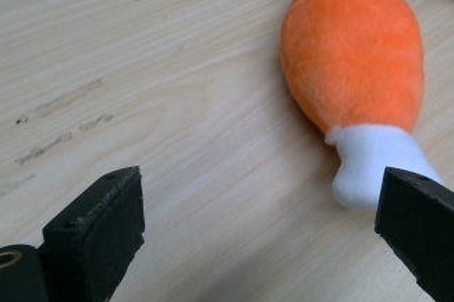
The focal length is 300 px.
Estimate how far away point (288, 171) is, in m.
0.163
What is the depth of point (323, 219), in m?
0.153
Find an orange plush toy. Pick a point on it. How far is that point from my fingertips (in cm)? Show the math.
Where the fingertips would meet: at (259, 184), depth ≈ 11.4 cm
Orange plush toy: at (351, 42), depth ≈ 14.3 cm
Forward = object depth − fingertip depth = 14.3 − 11.4 = 2.9 cm
Right of the fingertips ≈ 4.6 cm
Down from the fingertips ≈ -6.5 cm
Total distance = √(forward² + right² + down²) = √(2.9² + 4.6² + (-6.5)²) = 8.5 cm
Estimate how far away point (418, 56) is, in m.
0.148
